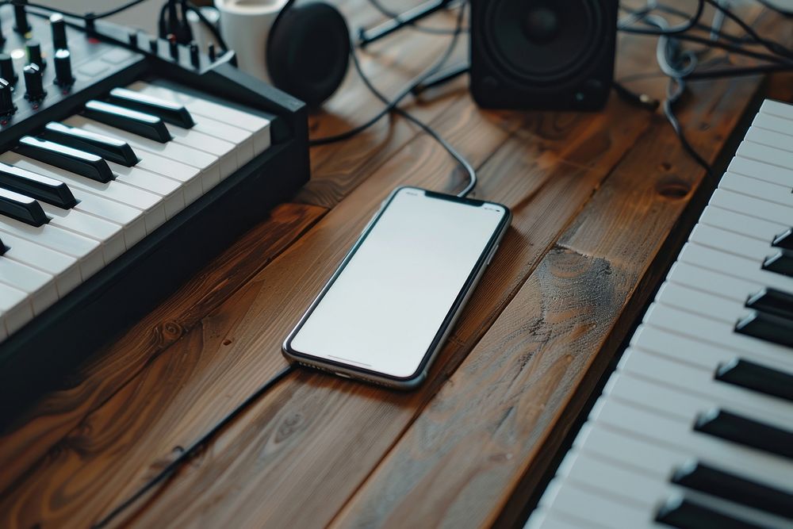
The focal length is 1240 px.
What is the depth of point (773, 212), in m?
0.686
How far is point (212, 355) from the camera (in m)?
0.726
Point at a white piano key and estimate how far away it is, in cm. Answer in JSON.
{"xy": [101, 189], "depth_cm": 73.8}
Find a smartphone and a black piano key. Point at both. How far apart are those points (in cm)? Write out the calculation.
Smartphone: at (399, 289), depth ≈ 75.1 cm
Black piano key: at (66, 158), depth ≈ 74.8 cm
Gap in the image plane ≈ 21.6 cm
Depth gap = 75.1 − 74.8 = 0.3 cm
Straight-line distance = √(gap in the image plane² + depth gap²) = √(21.6² + 0.3²) = 21.6 cm
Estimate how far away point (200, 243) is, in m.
0.777
